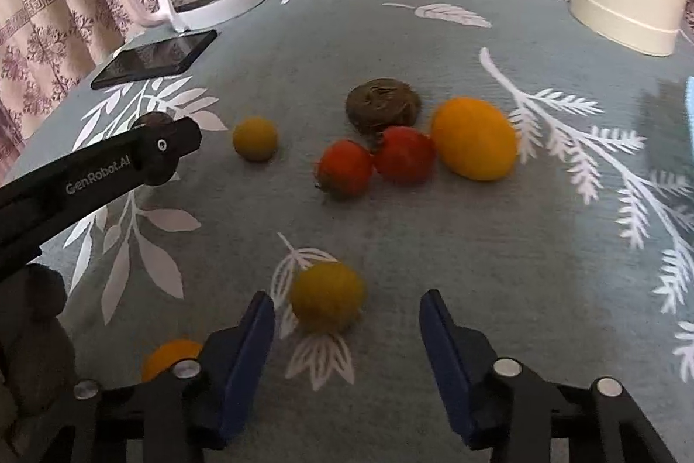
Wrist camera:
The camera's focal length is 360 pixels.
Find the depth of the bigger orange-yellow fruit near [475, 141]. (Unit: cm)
15.4 cm.
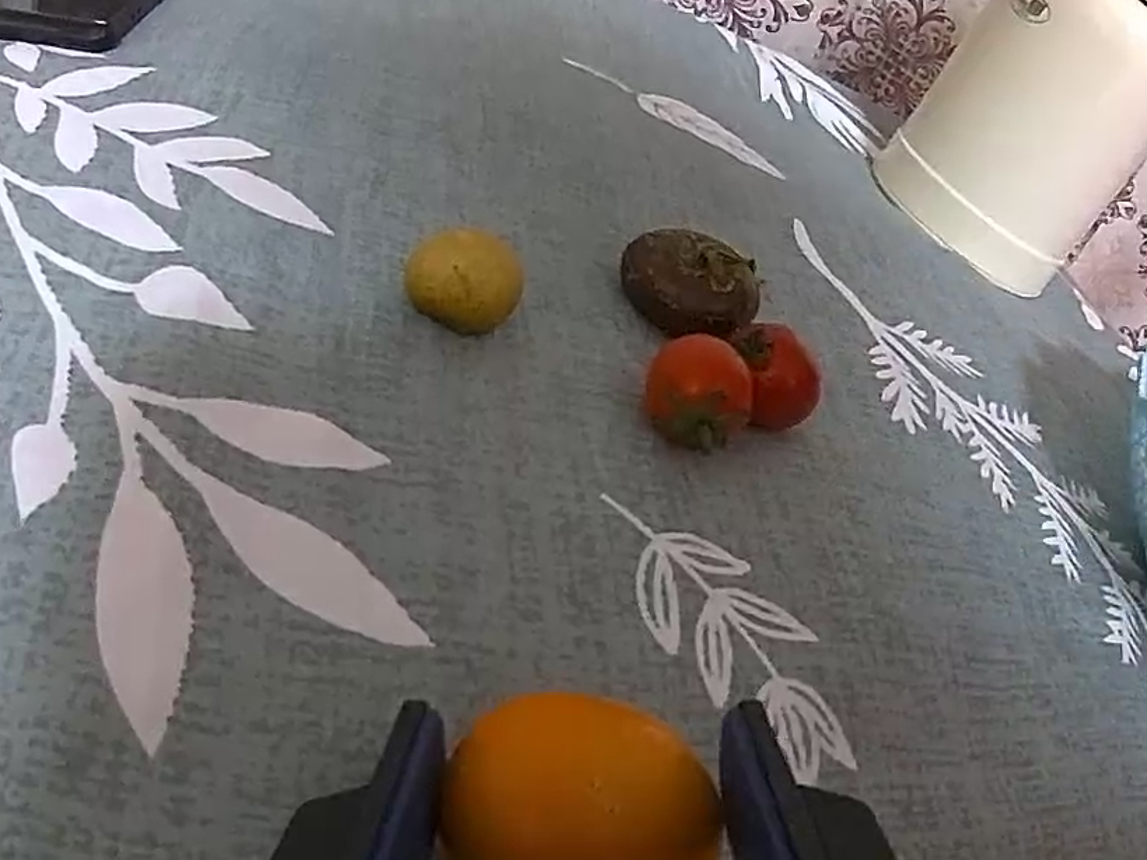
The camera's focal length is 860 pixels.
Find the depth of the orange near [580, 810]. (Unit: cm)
10.2 cm.
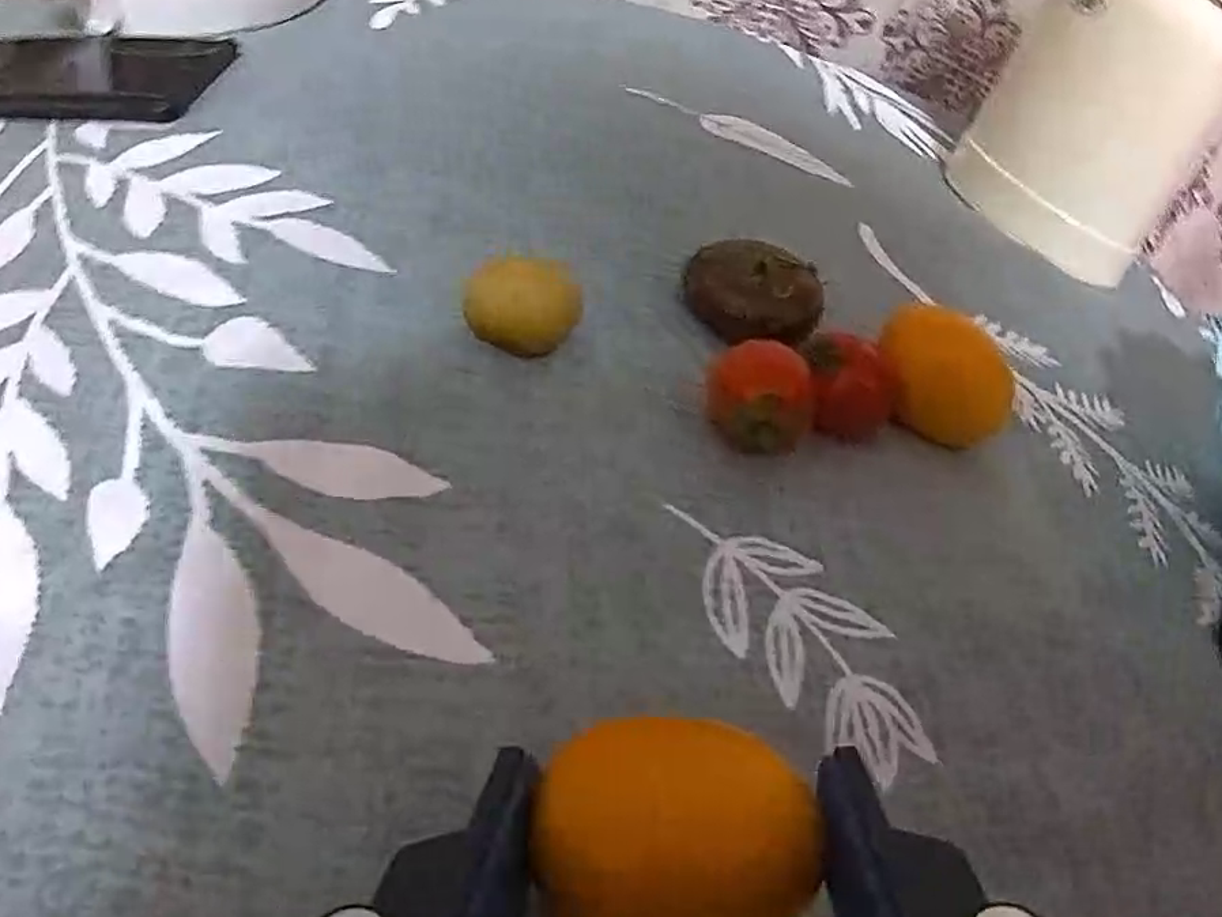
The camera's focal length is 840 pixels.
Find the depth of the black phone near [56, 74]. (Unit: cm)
21.7 cm.
